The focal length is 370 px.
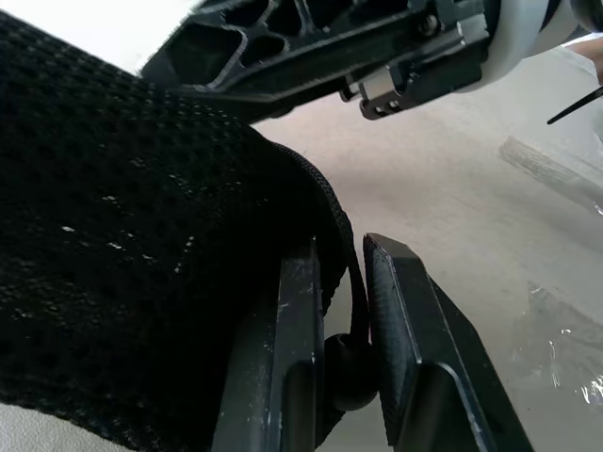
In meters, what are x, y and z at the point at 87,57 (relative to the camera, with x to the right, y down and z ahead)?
(-0.044, -0.035, 0.075)

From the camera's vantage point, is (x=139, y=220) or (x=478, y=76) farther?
(x=478, y=76)

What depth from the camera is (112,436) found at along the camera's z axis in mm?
62

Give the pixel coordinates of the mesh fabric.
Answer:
[112,264]

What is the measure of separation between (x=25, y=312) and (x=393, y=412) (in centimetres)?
6.3

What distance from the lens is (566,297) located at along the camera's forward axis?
19.9cm

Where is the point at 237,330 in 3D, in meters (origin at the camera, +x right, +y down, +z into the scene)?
(-0.011, 0.018, 0.065)

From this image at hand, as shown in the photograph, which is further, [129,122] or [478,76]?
[478,76]

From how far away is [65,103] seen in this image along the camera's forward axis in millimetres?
68

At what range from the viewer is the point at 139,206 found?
0.222 feet

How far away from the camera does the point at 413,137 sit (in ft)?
0.836

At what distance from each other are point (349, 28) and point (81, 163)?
0.203ft

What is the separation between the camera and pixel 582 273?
0.214 m

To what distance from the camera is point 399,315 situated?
65 mm

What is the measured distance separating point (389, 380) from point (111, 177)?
0.206 ft

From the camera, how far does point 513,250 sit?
0.211 m

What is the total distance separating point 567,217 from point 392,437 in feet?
0.799
